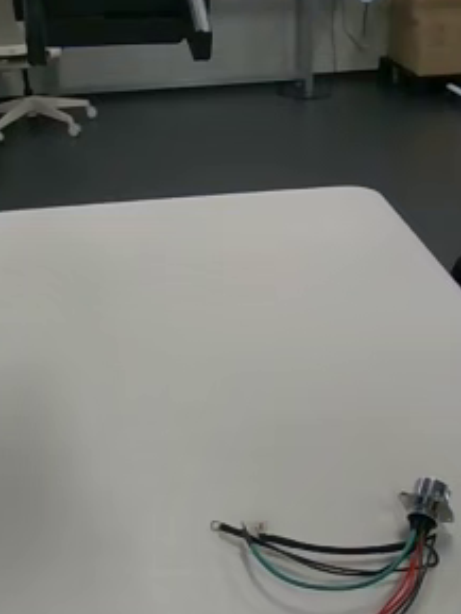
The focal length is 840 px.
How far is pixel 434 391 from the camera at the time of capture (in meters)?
0.75

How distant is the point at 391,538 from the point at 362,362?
0.833 ft

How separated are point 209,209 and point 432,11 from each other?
3.83 metres

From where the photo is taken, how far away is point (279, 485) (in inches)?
24.98

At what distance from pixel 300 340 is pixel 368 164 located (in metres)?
2.99

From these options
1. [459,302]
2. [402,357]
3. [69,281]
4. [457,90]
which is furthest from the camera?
[457,90]

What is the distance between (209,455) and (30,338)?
29.2 centimetres

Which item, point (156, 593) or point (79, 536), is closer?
point (156, 593)

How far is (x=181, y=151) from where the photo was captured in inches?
157.34

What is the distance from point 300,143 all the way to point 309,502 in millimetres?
3550

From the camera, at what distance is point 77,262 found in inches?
41.82

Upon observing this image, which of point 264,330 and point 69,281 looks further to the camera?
point 69,281

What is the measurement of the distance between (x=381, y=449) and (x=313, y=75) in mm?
4629

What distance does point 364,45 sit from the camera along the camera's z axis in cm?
499.9

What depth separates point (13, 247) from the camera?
111.8 centimetres

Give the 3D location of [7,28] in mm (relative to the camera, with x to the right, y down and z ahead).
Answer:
(-1104, -1369, 4259)

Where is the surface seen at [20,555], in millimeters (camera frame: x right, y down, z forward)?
(-147, 174, 571)

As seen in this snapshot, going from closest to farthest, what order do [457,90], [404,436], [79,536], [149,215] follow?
1. [79,536]
2. [404,436]
3. [149,215]
4. [457,90]

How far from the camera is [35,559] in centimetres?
56.5

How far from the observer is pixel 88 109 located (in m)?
4.55

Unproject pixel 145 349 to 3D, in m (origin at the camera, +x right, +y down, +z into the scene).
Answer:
(-0.086, 0.044, 0.846)

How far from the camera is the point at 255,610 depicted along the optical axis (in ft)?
1.69

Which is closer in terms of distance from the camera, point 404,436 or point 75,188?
point 404,436
